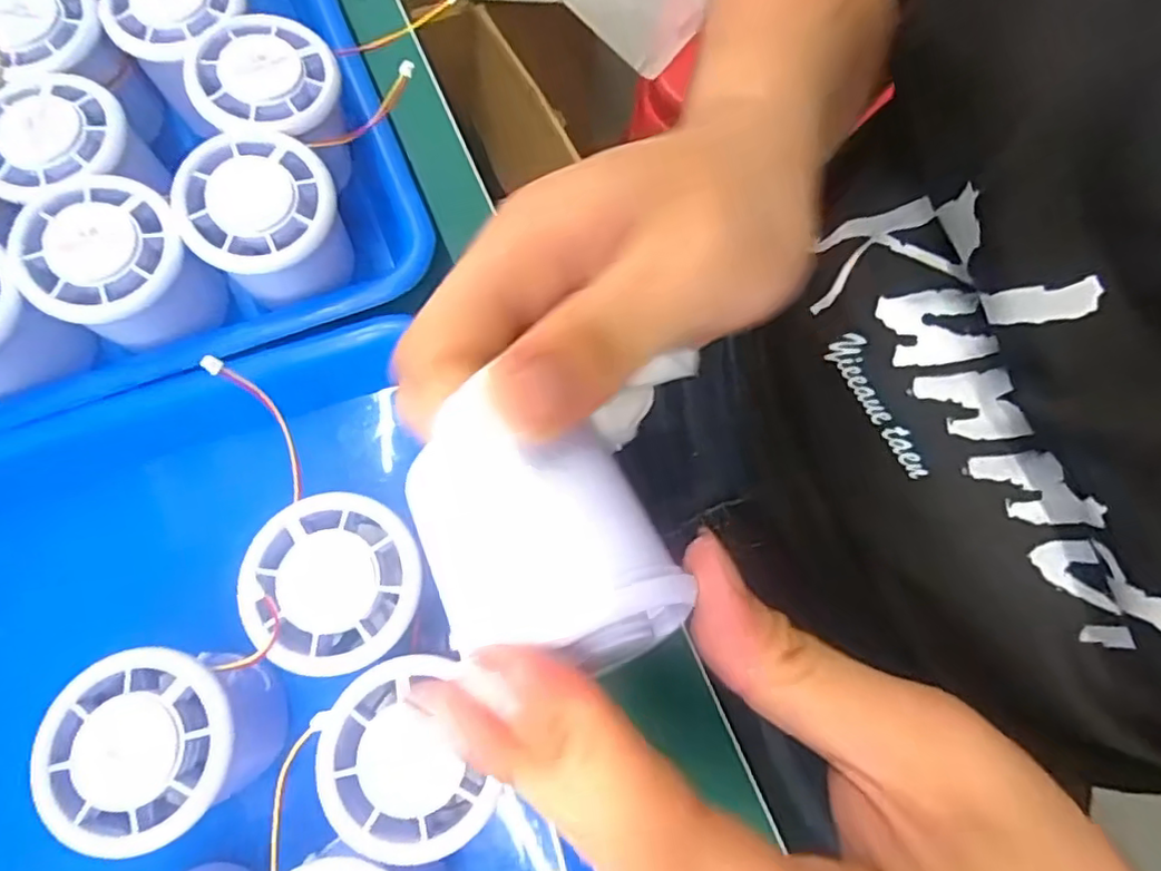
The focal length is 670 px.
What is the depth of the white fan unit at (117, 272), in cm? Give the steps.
Opposite edges: (15, 278), (224, 279)
Physical size: about 7.9 cm
Size in pixels = sqrt((224 - 15)^2 + (279 - 278)^2) = 209 px
Depth = focal length * physical size / size in pixels = 670 * 7.9 / 209 = 25.3 cm
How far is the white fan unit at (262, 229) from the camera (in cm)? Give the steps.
Opposite edges: (176, 220), (342, 220)
Physical size: about 6.5 cm
Size in pixels = 342 - 176 = 166 px
Depth = focal length * physical size / size in pixels = 670 * 6.5 / 166 = 26.2 cm
